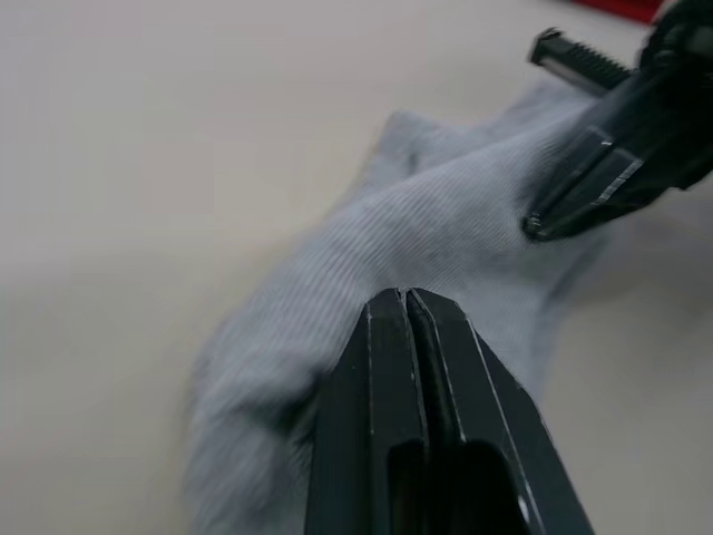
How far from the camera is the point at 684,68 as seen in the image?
0.428 ft

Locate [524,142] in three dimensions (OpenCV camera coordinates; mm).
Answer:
(51, -38, 132)

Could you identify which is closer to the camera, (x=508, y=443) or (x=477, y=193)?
(x=508, y=443)

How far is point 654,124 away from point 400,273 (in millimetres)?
92

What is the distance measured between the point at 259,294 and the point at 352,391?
0.041 meters

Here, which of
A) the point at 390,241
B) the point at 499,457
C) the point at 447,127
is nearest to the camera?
the point at 499,457

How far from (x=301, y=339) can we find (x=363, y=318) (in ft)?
0.042

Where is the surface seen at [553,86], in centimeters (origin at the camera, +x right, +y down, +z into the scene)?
(9.0, -8.2, 19.9)

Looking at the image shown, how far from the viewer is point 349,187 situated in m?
0.148

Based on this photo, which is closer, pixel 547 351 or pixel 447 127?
pixel 547 351

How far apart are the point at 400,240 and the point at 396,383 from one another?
0.153 feet

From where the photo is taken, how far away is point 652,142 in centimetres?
12.5

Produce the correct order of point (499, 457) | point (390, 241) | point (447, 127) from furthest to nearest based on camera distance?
1. point (447, 127)
2. point (390, 241)
3. point (499, 457)

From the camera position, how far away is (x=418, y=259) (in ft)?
0.348

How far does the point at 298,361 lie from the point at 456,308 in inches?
1.18

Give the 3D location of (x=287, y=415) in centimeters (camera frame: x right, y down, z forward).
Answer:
(-1.1, 2.5, 7.4)

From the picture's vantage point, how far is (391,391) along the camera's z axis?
0.203ft

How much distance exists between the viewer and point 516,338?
0.366ft

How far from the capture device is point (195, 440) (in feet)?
0.225

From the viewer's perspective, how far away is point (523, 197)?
12.4 cm

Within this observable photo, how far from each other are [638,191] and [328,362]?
105 mm

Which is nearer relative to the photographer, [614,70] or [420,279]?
[420,279]

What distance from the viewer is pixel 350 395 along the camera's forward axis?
63 mm
